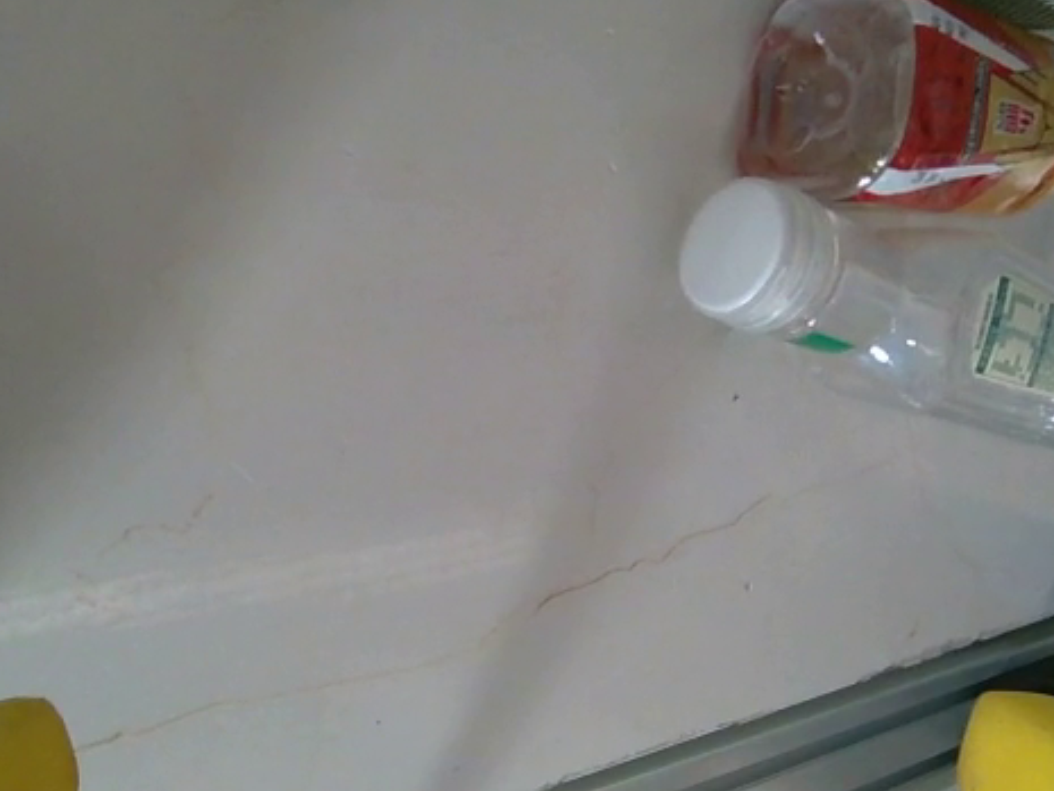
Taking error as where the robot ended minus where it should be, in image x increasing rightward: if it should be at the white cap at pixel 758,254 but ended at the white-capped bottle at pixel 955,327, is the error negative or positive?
Positive
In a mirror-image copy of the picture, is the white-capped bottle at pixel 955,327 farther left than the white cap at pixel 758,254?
Yes
